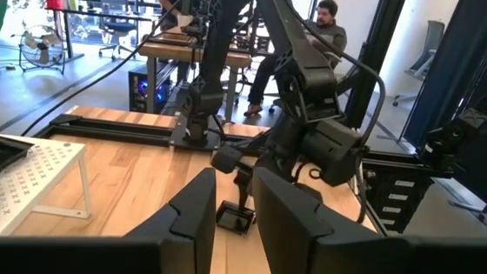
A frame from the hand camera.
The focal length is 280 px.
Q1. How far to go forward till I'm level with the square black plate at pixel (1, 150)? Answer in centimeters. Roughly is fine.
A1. Still 25 cm.

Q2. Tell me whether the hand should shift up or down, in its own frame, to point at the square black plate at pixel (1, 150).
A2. The gripper should go down.

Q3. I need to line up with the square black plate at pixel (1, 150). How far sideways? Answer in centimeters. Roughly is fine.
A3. Close to 29 cm left.

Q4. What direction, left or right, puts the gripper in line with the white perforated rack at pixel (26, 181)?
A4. Left, I think.

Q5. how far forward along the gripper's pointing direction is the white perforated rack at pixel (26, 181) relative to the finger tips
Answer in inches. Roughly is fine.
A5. 8 in in the pointing direction.

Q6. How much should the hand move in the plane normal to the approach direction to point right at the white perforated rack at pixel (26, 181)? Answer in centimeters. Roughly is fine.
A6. Go 23 cm left and 11 cm down.

